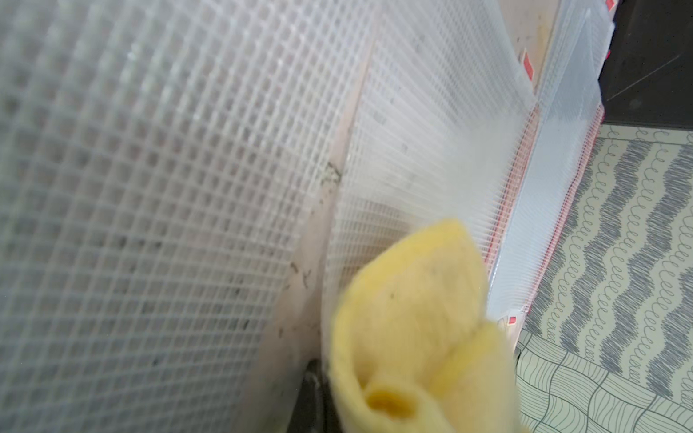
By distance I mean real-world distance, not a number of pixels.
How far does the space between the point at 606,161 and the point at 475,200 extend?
0.54 m

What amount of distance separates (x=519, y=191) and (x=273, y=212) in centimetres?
22.3

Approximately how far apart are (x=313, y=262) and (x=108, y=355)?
47mm

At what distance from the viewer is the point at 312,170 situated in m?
0.07

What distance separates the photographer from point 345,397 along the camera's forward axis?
0.07 m

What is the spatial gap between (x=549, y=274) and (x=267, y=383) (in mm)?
638

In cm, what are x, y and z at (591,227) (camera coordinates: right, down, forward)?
(42.3, 1.7, 55.2)

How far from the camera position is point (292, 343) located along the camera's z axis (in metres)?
0.08

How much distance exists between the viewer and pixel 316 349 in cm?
9.3

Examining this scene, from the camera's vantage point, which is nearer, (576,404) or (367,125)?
(367,125)

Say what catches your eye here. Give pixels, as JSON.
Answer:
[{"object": "cloth", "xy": [412, 340]}]

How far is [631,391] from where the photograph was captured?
51.9cm

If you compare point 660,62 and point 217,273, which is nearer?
point 217,273

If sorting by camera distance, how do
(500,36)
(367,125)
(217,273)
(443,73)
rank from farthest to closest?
(500,36) → (443,73) → (367,125) → (217,273)

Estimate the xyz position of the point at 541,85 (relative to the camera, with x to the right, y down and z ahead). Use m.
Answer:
(0.126, -0.080, 0.202)

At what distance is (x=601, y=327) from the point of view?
54.1 centimetres

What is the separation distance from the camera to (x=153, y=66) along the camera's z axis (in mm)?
43

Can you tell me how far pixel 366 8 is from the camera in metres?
0.07
